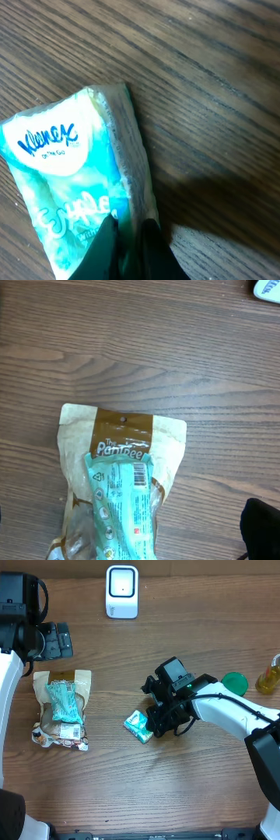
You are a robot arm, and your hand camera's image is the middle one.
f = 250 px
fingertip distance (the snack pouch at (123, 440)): 8 inches
